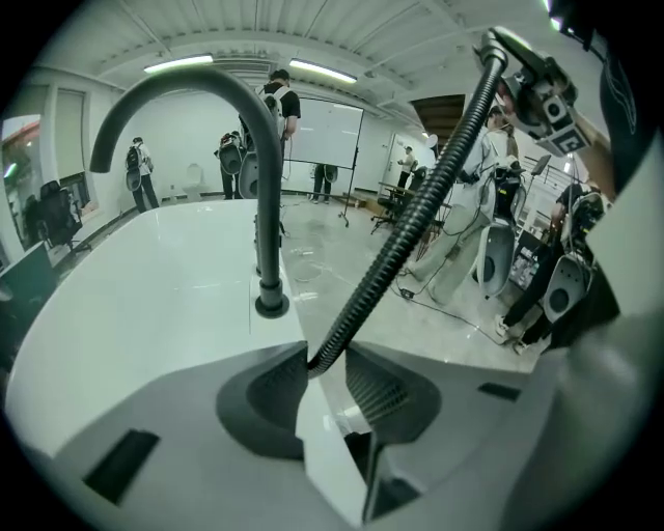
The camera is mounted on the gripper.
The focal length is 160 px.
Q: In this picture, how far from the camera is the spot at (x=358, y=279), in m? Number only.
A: 1.24
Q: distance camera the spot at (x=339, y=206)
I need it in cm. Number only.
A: 325
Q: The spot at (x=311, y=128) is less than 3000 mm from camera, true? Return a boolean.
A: True
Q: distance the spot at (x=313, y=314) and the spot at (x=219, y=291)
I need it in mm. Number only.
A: 552
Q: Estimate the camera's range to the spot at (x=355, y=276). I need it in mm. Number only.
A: 1267
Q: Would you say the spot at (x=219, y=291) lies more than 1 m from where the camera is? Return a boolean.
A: False
